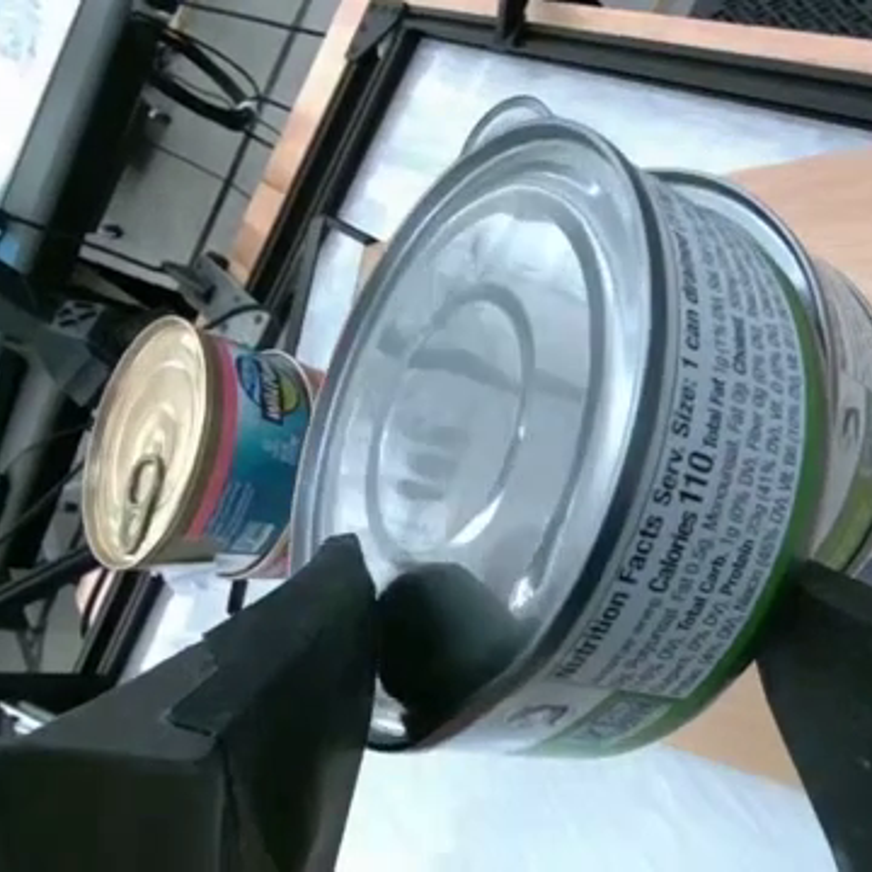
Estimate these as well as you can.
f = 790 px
(1) Does aligning the hand with the top tin at (153, 427) involve moving right?
Solution: no
(2) In gripper-forward terms, how far away is the top tin at (153, 427) from the tips (cm)?
Solution: 16 cm
